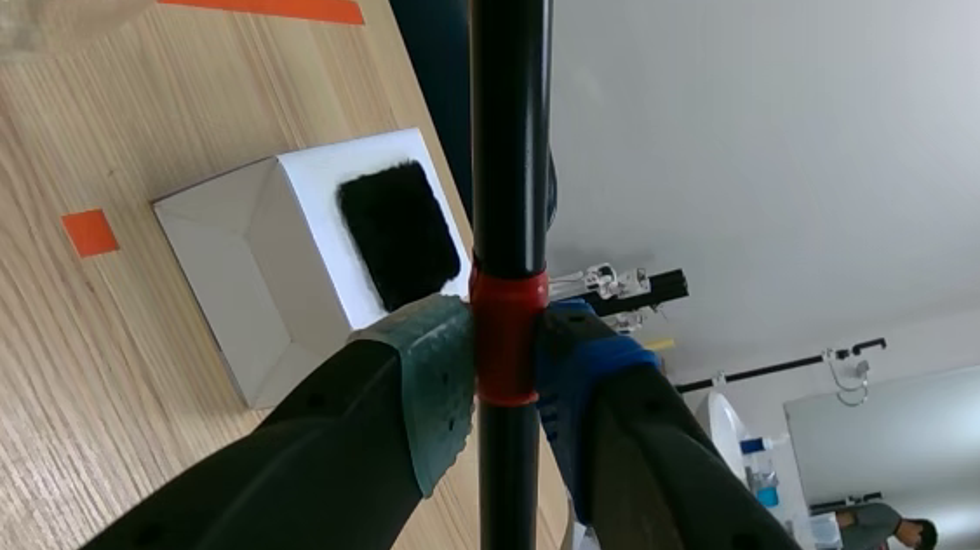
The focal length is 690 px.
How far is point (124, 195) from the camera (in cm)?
30.8
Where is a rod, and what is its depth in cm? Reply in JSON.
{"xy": [507, 154], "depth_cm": 10.5}
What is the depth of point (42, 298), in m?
0.263
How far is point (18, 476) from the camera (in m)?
0.241
